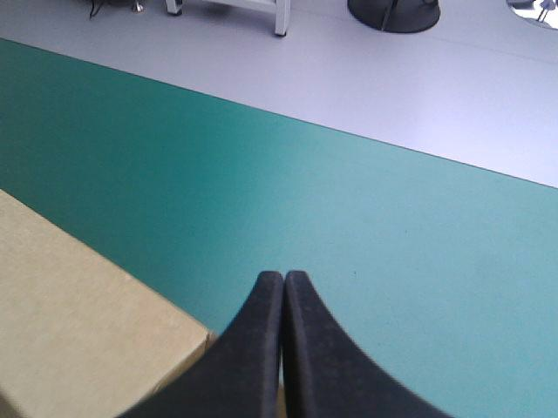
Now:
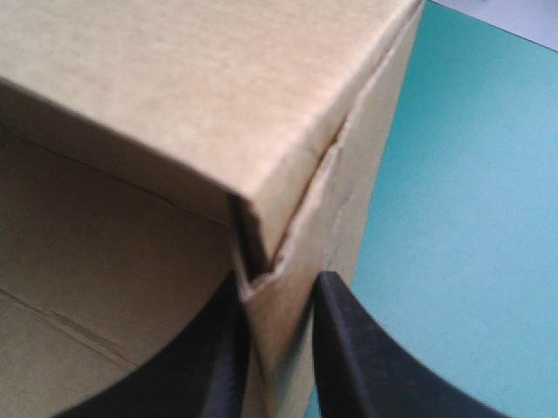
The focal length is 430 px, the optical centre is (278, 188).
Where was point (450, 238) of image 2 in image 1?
[270, 249]
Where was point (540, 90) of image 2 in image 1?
[300, 152]
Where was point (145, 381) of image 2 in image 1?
on the gripper
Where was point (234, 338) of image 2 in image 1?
on the gripper
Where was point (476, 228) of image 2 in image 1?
[281, 239]
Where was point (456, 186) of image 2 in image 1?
[267, 220]
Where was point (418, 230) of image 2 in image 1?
[253, 250]
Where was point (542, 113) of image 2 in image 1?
[303, 166]
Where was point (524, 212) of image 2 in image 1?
[303, 224]
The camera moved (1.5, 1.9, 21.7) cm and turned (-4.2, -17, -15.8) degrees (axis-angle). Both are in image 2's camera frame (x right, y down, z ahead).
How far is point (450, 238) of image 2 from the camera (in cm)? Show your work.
In image 1: (270, 249)
Lens distortion: small
Without the rotation = (270, 249) rotated by (4.2, 17, 15.8) degrees = (386, 232)
Disparity in x = 386 - 450 = -64 px
Pixels from centre = 386 - 278 = 108 px
Depth = (focal length * move right - pixels from centre * move ahead) / disparity = (430 * 1.5 - 108 * 21.7) / (-64) = (645 - 2343.6) / (-64) = -1698.6 / (-64) = 26.5 cm
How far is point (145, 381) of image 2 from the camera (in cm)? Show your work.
In image 1: it moves with the camera, so can't triangulate
Estimated depth ≈ 6.8 cm
